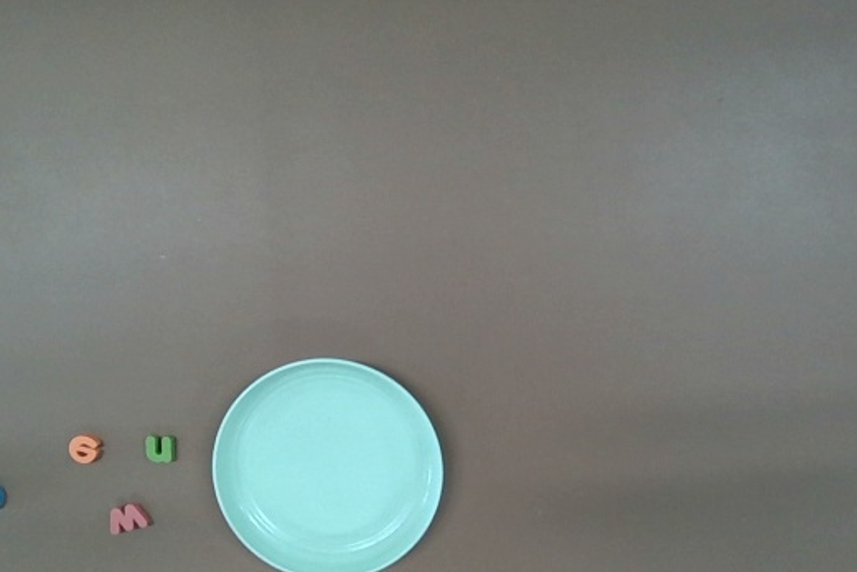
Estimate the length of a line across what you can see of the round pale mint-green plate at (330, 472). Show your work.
Real size ≈ 19.8 cm
Opposite edges: (213, 469), (442, 469)
Size in the image = 442 - 213 = 229 px
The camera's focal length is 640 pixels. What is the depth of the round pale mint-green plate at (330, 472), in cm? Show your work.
Distance = focal length × real size / size in the image = 640 × 19.8 / 229 = 55.3 cm
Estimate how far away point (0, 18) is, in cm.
52.5
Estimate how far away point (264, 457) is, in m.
0.566
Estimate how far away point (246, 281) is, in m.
0.549
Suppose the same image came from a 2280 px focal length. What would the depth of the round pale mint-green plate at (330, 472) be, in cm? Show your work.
Distance = focal length × real size / size in the image = 2280 × 19.8 / 229 = 197.1 cm
